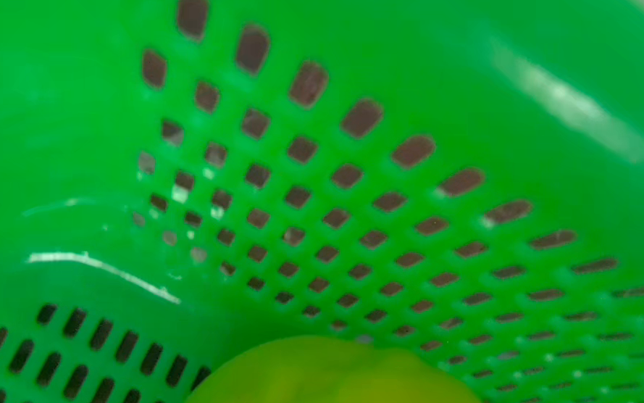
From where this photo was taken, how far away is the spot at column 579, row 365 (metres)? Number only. 0.090
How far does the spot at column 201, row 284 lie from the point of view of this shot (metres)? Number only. 0.111
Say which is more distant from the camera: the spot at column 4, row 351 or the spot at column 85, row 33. spot at column 4, row 351
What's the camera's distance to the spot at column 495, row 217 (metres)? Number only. 0.075
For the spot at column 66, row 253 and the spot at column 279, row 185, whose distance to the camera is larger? spot at column 66, row 253
